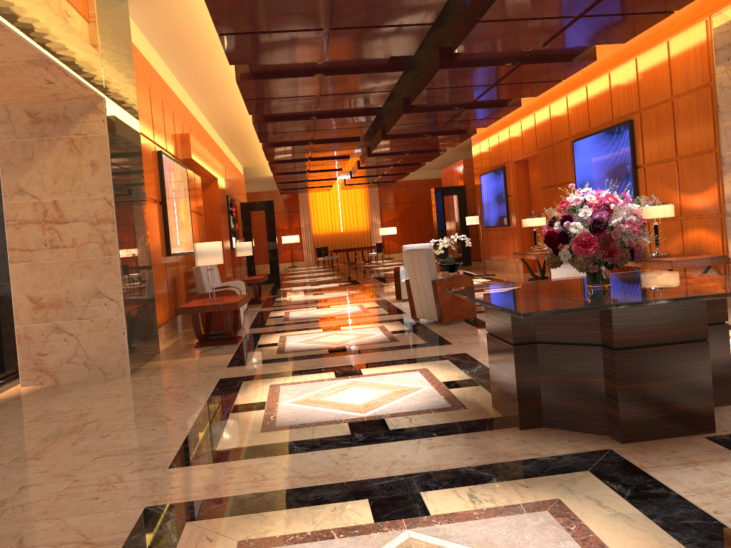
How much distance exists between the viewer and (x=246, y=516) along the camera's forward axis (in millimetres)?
2770

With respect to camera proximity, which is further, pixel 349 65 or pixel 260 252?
pixel 260 252

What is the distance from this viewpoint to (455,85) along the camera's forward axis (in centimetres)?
934

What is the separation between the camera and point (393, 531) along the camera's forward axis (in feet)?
8.23

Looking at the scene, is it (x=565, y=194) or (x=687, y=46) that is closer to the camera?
(x=687, y=46)

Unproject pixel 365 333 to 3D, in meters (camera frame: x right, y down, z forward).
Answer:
(0.00, 1.03, 7.70)

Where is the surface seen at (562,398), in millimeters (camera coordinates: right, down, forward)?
(1104, 839, 3539)

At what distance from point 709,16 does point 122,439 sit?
25.7 ft

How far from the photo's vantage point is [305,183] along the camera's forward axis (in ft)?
76.9

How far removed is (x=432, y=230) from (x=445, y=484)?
2854 cm

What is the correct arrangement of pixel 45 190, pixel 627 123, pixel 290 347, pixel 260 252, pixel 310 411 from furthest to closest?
pixel 260 252, pixel 627 123, pixel 290 347, pixel 45 190, pixel 310 411

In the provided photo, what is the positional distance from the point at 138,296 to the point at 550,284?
446 centimetres

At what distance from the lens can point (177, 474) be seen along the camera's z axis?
3.36 meters

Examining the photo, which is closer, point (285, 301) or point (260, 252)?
point (285, 301)

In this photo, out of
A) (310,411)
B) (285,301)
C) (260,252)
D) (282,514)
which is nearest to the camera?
(282,514)

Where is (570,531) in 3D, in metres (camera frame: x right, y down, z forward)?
(0.77, 1.07, 2.39)

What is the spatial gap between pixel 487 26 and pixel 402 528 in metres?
5.52

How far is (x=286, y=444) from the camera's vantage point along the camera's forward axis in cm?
372

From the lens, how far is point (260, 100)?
920cm

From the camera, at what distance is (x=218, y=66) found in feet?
34.2

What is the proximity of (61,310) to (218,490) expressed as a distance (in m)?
3.85

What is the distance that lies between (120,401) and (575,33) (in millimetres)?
6103

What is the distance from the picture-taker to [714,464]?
290cm
